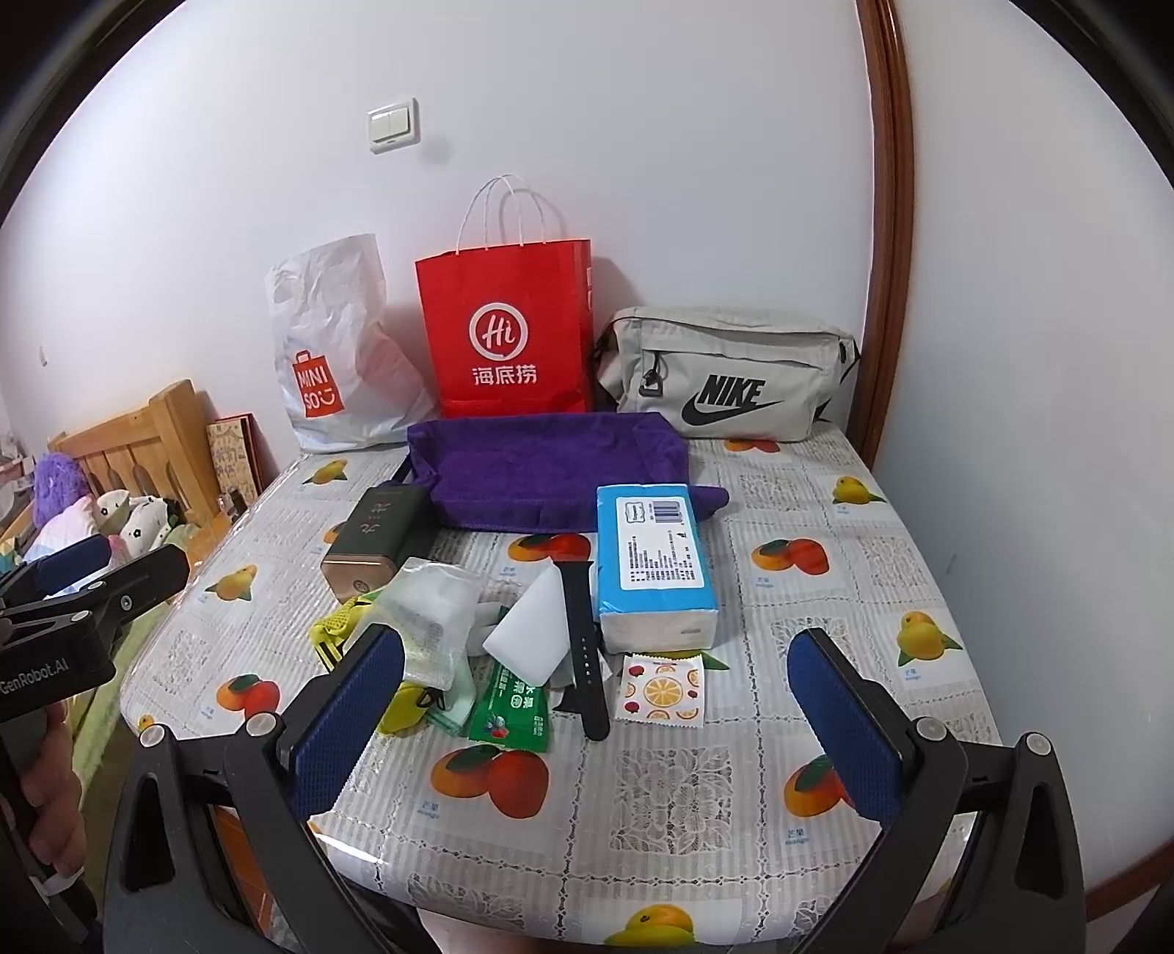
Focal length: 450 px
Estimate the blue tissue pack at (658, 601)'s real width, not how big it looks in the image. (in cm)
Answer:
8.7 centimeters
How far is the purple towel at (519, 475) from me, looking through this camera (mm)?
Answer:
565 millimeters
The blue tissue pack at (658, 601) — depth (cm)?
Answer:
32.4 centimeters
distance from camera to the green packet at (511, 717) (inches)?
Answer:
11.7 inches
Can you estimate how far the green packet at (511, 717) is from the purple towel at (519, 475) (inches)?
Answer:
13.0 inches
